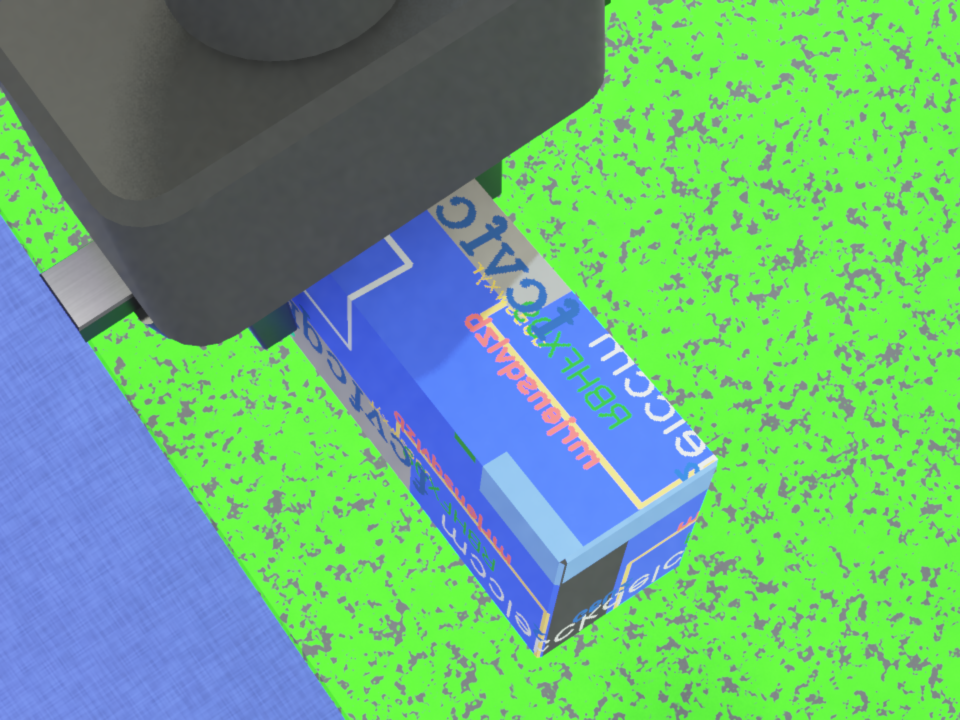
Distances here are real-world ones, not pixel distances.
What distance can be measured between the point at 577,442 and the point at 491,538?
0.030m

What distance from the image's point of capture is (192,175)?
29.4 cm

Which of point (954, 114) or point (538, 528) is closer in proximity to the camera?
point (538, 528)

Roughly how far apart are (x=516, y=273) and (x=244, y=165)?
0.291ft

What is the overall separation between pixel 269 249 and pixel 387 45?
4.4cm

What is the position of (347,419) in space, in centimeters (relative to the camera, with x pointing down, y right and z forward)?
(2.4, -5.4, 71.9)

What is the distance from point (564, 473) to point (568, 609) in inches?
1.30

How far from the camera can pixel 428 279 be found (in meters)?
0.368

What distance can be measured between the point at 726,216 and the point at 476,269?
362 mm

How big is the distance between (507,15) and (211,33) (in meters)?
0.052

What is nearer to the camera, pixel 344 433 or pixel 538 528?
pixel 538 528

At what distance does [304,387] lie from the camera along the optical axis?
2.355 feet

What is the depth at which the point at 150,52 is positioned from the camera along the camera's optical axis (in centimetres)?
30.5

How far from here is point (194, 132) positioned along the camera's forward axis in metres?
0.297

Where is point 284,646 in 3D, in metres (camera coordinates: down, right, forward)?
(0.235, -0.160, 1.445)

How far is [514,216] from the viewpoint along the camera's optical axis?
715 mm

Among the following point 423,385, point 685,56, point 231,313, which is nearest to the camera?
point 231,313

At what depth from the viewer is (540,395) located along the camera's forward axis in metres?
0.355

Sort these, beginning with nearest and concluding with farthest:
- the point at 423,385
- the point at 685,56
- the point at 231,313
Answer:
1. the point at 231,313
2. the point at 423,385
3. the point at 685,56

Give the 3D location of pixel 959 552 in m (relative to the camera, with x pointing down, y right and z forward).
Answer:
(0.079, 0.197, 0.723)

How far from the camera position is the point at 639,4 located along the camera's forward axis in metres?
0.711

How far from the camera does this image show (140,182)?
29.4cm
